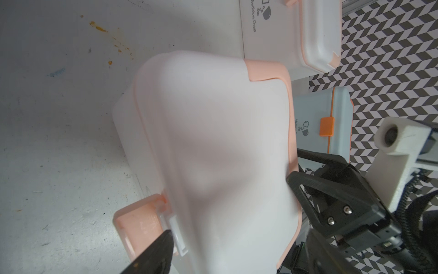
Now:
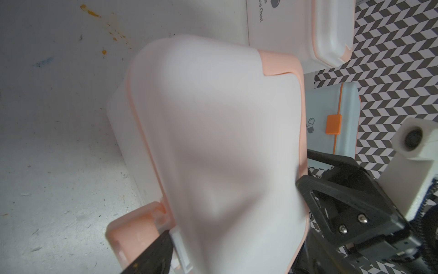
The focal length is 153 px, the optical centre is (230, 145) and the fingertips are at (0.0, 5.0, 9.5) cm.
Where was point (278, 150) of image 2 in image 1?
[267, 147]
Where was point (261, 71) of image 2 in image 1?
[247, 77]
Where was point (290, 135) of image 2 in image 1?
[278, 134]
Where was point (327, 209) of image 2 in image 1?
[318, 204]
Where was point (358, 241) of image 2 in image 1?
[345, 232]
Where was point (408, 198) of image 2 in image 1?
[390, 191]
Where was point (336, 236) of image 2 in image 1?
[324, 227]
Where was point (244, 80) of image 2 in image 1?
[234, 86]
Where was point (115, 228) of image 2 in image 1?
[120, 214]
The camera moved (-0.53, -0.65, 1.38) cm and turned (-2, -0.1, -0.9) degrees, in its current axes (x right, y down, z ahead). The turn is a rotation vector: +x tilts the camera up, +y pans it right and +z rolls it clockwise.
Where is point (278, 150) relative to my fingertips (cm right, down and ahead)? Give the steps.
In image 1: (267, 147)
Lens distortion: small
With the camera's turn undone = (267, 147) rotated by (2, 0.1, 0.9) degrees = (267, 142)
Shift in x = 267 − 278 = -11 px
Pixels from centre = 267 − 230 = 37 px
Depth = (focal length × move right − pixels from centre × move ahead) ÷ shift = (153 × (-0.53) − 37 × 1.38) ÷ (-11) = (-81.09 − 51.06) ÷ (-11) = -132.15 ÷ (-11) = 12.0 cm
Right of the camera = (x − centre x) × depth ÷ focal length = (278 − 230) × 12.0 ÷ 153 = 3.8 cm
Down from the camera = (y − centre y) × depth ÷ focal length = (150 − 145) × 12.0 ÷ 153 = 0.4 cm
Offset = (right, down, depth) − fingertips = (3.8, 0.4, 12.0) − (0.0, 5.0, 9.5) = (3.8, -4.6, 2.5) cm
Between the fingers? no
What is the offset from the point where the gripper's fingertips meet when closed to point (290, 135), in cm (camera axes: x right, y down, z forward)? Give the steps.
In image 1: (278, 134)
Lens distortion: small
With the camera's turn undone = (278, 134) rotated by (2, 0.1, 0.9) degrees = (279, 129)
Shift in x = 279 − 290 = -11 px
Pixels from centre = 279 − 230 = 49 px
Depth = (focal length × move right − pixels from centre × move ahead) ÷ shift = (153 × (-0.53) − 49 × 1.38) ÷ (-11) = (-81.09 − 67.62) ÷ (-11) = -148.71 ÷ (-11) = 13.5 cm
Right of the camera = (x − centre x) × depth ÷ focal length = (290 − 230) × 13.5 ÷ 153 = 5.3 cm
Down from the camera = (y − centre y) × depth ÷ focal length = (135 − 145) × 13.5 ÷ 153 = -0.9 cm
Offset = (right, down, depth) − fingertips = (5.3, -0.9, 13.5) − (0.0, 5.0, 9.5) = (5.3, -5.9, 4.0) cm
Between the fingers? no
